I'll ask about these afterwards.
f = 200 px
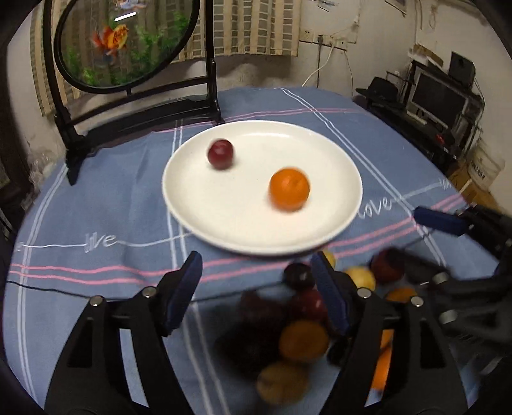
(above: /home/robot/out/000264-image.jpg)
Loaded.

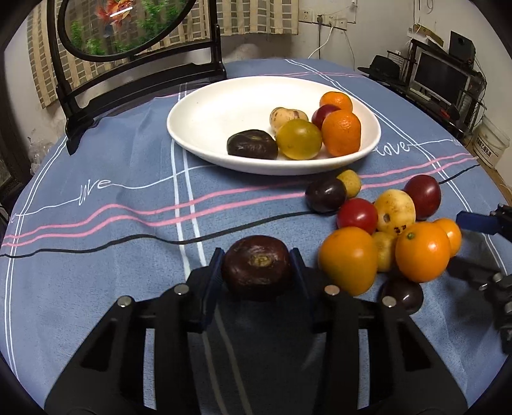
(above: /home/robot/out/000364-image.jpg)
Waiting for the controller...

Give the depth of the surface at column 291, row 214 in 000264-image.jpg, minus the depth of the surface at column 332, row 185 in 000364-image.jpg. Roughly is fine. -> 90 mm.
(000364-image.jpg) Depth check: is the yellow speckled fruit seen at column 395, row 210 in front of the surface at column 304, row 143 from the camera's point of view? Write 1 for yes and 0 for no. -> 1
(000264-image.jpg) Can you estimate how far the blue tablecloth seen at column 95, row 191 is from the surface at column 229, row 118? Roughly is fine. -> 298 mm.
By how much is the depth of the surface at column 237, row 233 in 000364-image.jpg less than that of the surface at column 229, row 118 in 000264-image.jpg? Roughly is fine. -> 249 mm.
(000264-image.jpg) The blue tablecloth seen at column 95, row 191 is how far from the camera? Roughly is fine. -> 247 mm.
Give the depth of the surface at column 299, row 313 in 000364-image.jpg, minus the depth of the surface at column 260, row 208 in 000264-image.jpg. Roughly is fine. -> -128 mm.
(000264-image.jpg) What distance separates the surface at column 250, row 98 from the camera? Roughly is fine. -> 465 mm.
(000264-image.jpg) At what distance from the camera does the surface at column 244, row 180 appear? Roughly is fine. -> 261 mm.
